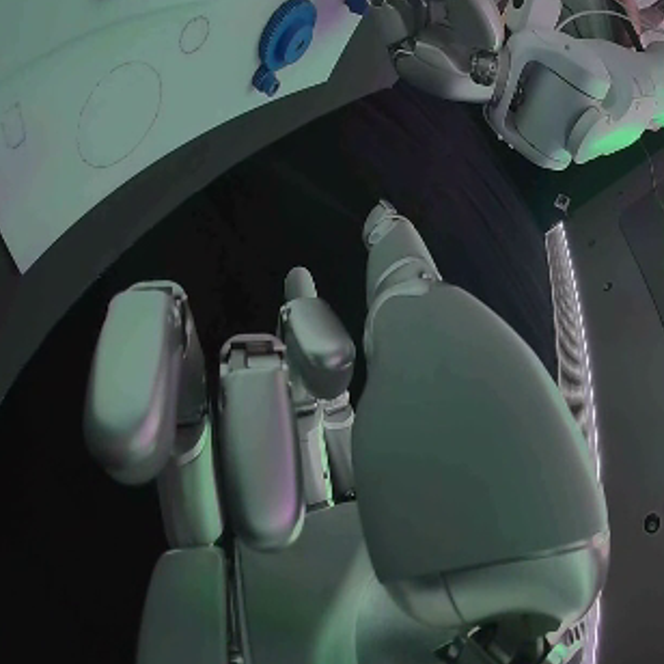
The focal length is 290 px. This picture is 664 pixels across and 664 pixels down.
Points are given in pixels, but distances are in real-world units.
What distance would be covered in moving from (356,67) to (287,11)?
0.298m

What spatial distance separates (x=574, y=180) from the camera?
1.824 m

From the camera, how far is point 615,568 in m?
0.609

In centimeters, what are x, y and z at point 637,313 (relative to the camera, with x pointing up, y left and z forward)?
(7.9, -164.8, 100.6)

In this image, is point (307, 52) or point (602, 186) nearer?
point (307, 52)

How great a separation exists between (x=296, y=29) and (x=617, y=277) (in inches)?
81.97

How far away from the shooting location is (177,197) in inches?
11.42

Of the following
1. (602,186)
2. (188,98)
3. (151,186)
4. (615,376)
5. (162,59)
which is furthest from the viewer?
(602,186)

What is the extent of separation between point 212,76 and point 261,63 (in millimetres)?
59

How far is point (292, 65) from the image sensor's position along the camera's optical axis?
26.9 centimetres

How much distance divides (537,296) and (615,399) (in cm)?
76.4

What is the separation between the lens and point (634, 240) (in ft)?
3.897

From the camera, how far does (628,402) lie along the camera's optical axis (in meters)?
0.876

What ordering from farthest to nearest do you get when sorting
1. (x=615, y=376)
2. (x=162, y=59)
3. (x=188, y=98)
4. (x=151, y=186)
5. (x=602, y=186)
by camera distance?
(x=602, y=186)
(x=615, y=376)
(x=151, y=186)
(x=188, y=98)
(x=162, y=59)

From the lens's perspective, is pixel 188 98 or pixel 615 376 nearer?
pixel 188 98

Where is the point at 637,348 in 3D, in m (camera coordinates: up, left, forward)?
(-0.073, -1.533, 0.936)

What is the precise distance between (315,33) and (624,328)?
5.953 feet

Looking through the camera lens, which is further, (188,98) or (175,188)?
(175,188)

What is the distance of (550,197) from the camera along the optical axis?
2018 mm

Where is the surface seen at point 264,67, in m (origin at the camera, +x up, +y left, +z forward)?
(0.194, 0.070, 0.226)

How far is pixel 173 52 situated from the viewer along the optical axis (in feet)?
0.467

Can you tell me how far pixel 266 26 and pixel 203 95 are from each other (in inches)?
2.69

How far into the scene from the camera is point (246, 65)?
0.213 metres
